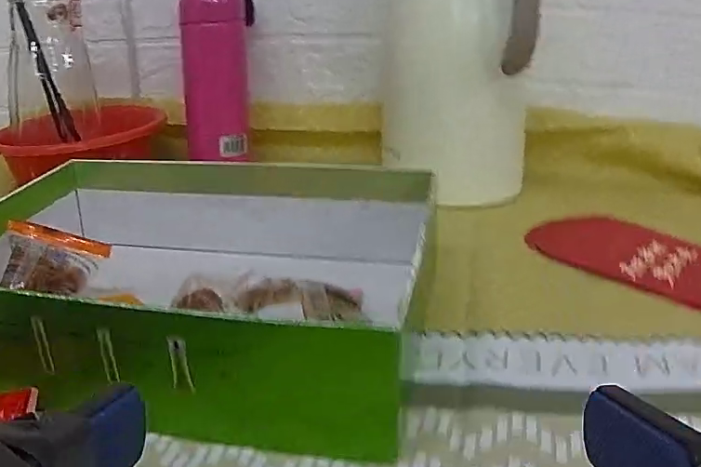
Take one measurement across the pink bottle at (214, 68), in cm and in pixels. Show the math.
True size ≈ 6.1 cm
Opposite edges: (182, 68), (246, 68)
Apparent size = 246 − 182 = 64 px
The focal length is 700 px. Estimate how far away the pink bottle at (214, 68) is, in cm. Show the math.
Distance = focal length × true size / apparent size = 700 × 6.1 / 64 = 66.7 cm
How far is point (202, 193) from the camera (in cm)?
48.1
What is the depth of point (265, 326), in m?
0.27
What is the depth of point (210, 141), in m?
0.65
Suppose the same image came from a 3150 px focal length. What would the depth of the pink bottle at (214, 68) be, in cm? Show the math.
Distance = focal length × true size / apparent size = 3150 × 6.1 / 64 = 300.2 cm
